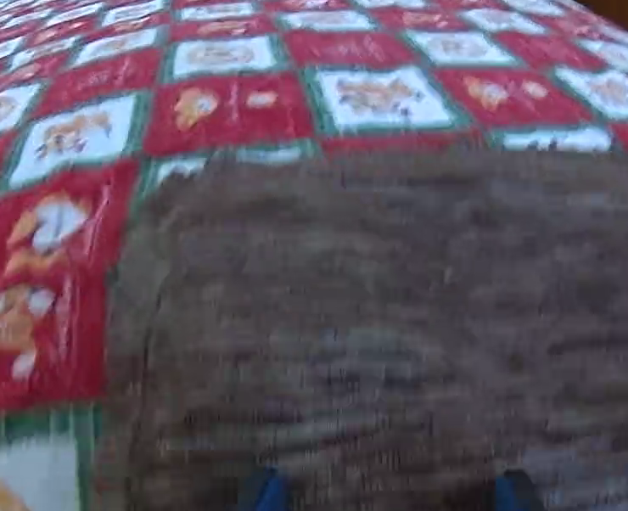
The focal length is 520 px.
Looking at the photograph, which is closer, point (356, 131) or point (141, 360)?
point (141, 360)

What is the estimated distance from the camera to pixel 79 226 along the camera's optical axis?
22.4cm

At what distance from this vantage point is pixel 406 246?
187 millimetres

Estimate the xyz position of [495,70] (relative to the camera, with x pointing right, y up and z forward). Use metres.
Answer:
(0.133, 0.148, 0.369)

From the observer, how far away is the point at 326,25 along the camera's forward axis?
0.45 meters

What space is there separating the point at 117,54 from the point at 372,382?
1.295 feet

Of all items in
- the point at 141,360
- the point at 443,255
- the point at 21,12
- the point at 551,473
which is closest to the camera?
the point at 551,473

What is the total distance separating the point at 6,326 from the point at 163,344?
8.2 centimetres

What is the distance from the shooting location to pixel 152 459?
12.5cm

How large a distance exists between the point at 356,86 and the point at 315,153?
0.09 metres

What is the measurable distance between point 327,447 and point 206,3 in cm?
56.5

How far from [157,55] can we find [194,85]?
0.09 meters

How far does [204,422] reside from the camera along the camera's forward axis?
131mm

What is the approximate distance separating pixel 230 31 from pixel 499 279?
0.36m

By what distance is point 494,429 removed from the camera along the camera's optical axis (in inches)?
5.28

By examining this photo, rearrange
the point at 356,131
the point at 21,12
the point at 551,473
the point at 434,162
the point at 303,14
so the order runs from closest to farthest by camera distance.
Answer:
the point at 551,473, the point at 434,162, the point at 356,131, the point at 303,14, the point at 21,12

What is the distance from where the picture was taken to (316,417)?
0.13m

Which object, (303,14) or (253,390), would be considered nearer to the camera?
(253,390)

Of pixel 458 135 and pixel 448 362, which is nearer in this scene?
pixel 448 362

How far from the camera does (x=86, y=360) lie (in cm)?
16.6

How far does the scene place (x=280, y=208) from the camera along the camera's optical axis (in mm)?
190

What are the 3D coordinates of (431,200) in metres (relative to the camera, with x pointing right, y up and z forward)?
(0.047, 0.023, 0.210)

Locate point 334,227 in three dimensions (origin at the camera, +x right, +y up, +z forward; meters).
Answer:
(0.007, 0.010, 0.187)
